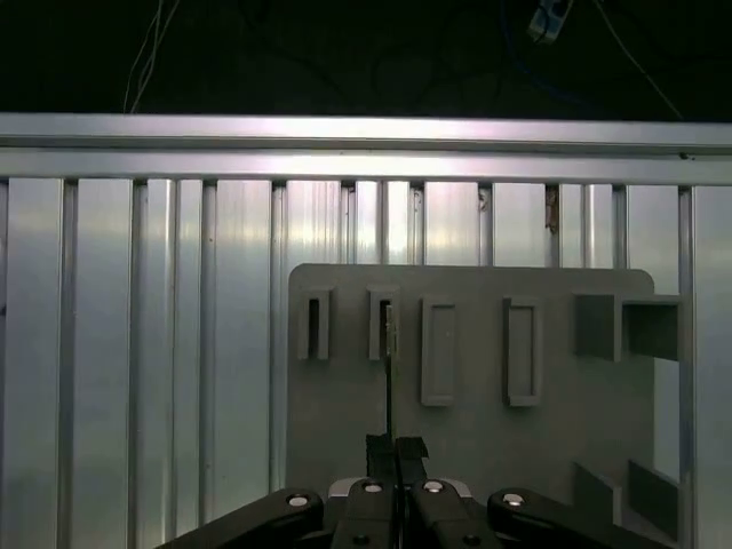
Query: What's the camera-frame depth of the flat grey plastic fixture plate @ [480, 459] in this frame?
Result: About 25.1 centimeters
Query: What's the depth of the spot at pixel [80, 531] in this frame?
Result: About 25.4 centimeters
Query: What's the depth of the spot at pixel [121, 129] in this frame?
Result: About 25.8 centimeters
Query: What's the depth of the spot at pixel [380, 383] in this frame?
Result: About 25.1 centimeters
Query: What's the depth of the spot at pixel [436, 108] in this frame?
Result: About 110.9 centimeters
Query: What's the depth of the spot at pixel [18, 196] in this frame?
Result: About 25.8 centimeters
